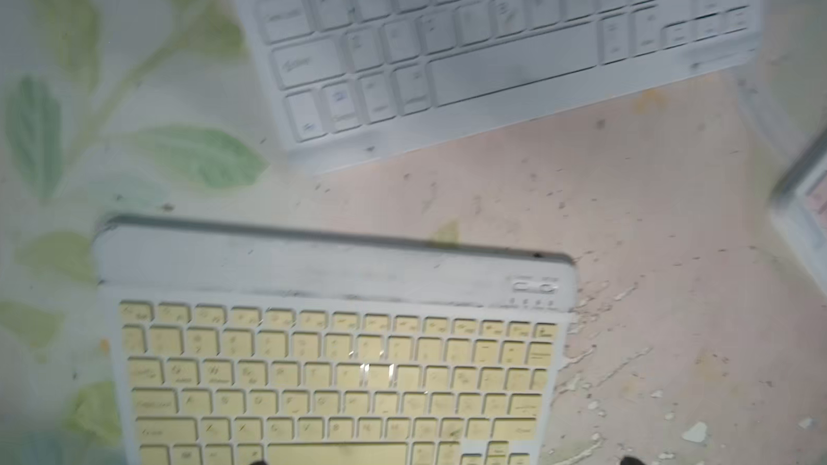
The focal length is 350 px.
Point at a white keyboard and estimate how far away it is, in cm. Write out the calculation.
Location: (421, 38)
Opposite edges: (252, 51), (752, 51)
Apparent size = 752 - 252 = 500 px
Real size: about 24.8 cm
Depth = focal length * real size / apparent size = 350 * 24.8 / 500 = 17.4 cm
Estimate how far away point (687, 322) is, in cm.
22.9
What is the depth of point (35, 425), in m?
0.183
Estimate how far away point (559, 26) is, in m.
0.168
